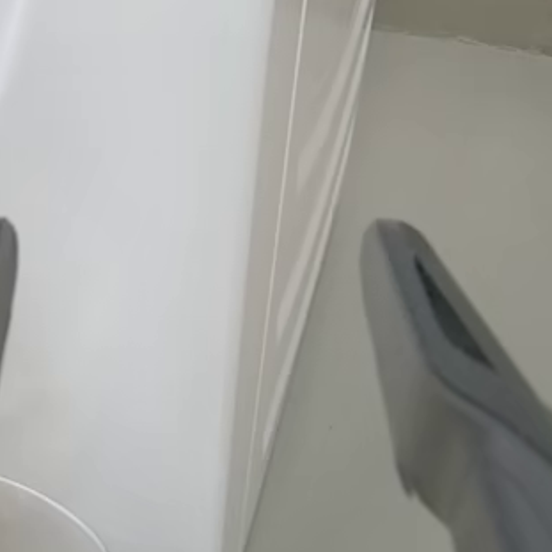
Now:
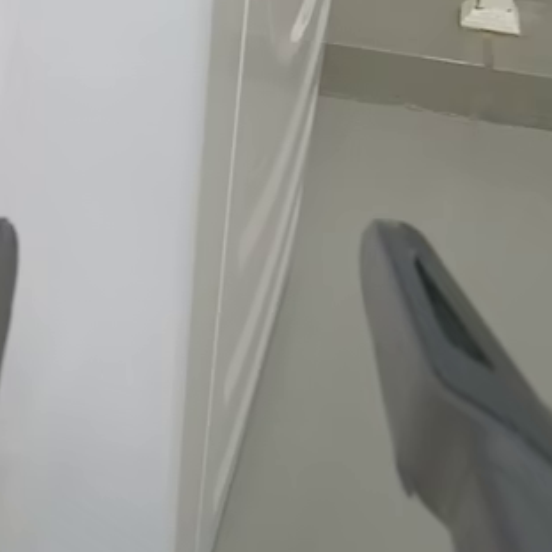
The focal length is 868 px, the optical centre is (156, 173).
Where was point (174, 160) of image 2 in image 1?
[236, 61]
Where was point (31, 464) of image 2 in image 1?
[73, 400]
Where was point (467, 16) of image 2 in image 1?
out of view
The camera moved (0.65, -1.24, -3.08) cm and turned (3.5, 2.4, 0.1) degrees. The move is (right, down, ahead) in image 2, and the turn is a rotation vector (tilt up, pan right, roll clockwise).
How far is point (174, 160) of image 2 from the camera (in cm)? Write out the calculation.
Same point in image 1: (236, 61)
Lens distortion: small
Without the rotation = (236, 61) rotated by (-3.5, -2.4, -0.1) degrees = (199, 115)
Parallax in y = 115 − 160 = -45 px
Pixels from centre = 115 − 173 = -58 px
Depth = (focal length × move down − pixels from centre × move ahead) ÷ parallax = (868 × (-1.24) − (-58) × (-3.08)) ÷ (-45) = (-1076.32 − 178.64) ÷ (-45) = -1254.96 ÷ (-45) = 27.9 cm
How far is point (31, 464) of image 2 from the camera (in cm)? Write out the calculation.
Same point in image 1: (73, 400)
Lens distortion: small
Without the rotation = (73, 400) rotated by (-3.5, -2.4, -0.1) degrees = (35, 459)
Parallax in y = 459 − 464 = -5 px, too small to triangulate
Depth by eye ≈ 38.4 cm
